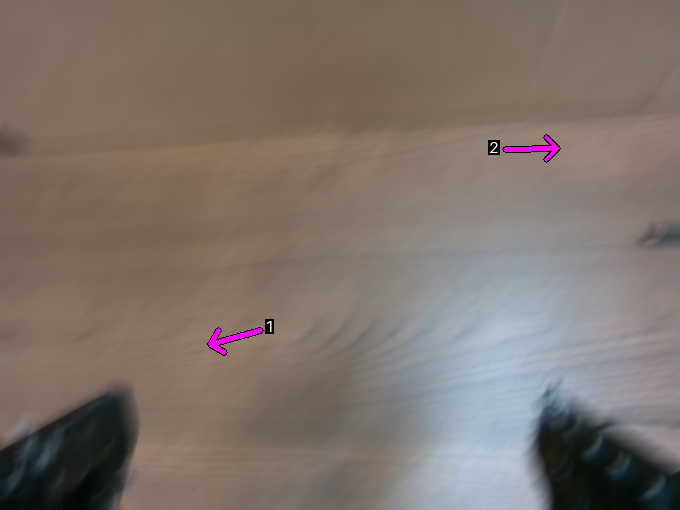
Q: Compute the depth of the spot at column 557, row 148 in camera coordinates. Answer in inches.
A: 21.5
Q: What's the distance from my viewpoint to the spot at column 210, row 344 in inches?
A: 20.8
